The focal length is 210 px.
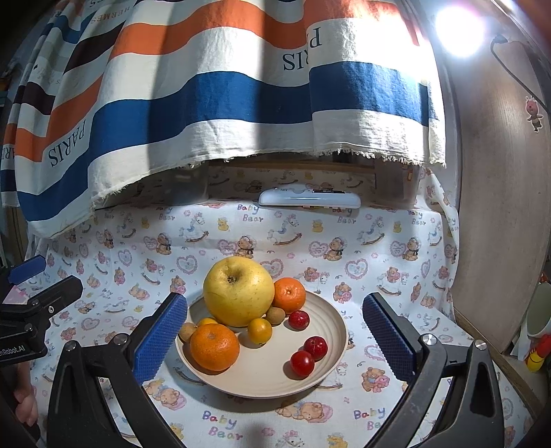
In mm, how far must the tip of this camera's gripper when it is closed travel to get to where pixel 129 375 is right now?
99

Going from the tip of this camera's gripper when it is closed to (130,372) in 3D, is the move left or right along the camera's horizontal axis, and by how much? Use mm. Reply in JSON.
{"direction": "left", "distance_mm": 47}

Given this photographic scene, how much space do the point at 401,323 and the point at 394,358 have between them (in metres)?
0.016

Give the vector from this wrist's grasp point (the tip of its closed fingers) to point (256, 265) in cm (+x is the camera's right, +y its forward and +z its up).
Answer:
(-2.4, 11.5, -0.2)

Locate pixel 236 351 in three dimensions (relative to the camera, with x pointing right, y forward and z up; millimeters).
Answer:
(-38, 179, -115)

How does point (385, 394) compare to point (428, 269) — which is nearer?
point (385, 394)

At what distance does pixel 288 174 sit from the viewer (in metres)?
0.399

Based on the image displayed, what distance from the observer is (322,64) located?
0.194 m

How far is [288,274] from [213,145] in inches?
8.16

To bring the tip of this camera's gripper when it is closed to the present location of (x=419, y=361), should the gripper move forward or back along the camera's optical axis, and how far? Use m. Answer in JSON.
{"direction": "back", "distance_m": 0.077}

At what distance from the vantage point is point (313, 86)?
21.7cm

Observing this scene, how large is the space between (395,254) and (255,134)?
271mm

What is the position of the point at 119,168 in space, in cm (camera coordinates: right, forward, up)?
(-18.1, 18.8, 7.5)

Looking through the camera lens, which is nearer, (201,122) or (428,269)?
(201,122)

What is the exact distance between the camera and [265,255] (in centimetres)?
30.5

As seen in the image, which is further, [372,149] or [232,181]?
[232,181]

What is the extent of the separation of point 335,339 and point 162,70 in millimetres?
421

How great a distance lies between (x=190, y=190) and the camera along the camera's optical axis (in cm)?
30.2

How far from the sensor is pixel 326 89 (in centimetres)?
20.3

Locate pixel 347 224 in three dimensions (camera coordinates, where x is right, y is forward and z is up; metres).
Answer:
(0.103, 0.289, 0.011)

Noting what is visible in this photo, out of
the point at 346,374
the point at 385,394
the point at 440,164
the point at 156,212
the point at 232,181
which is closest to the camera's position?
the point at 385,394

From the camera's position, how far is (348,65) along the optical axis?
0.578ft

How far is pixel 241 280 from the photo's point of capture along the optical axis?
0.739 feet

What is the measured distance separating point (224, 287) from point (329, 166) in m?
0.319

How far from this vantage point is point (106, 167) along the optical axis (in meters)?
0.175

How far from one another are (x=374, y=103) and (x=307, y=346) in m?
0.273

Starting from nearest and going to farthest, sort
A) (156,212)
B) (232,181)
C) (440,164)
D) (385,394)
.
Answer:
(385,394) < (440,164) < (156,212) < (232,181)
